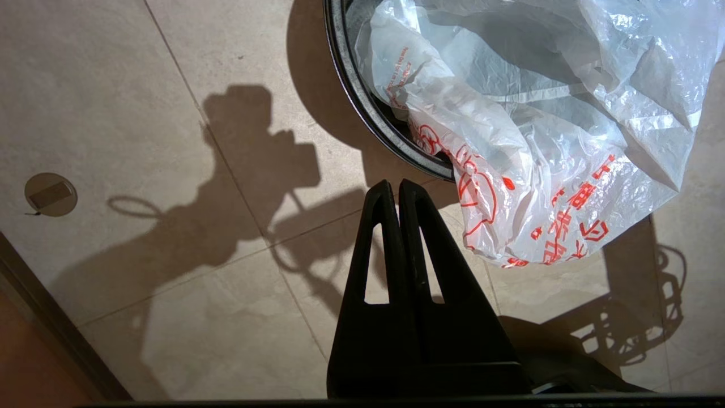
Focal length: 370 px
Input: How much greater is the camera distance to pixel (612, 299) than to pixel (17, 369) in centimeters? No need to be exact. Answer in JSON.
Output: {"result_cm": 23}
Input: Is pixel (283, 24) less than 80 centimetres away from where the picture was taken? Answer in JSON.
Output: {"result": true}
Input: distance from camera to pixel (307, 234) in centimeters? No need to be exact. Answer in JSON.
Output: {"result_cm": 55}
Input: does the camera sit more than 30 centimetres from pixel (179, 62)
Answer in JSON.
Output: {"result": true}
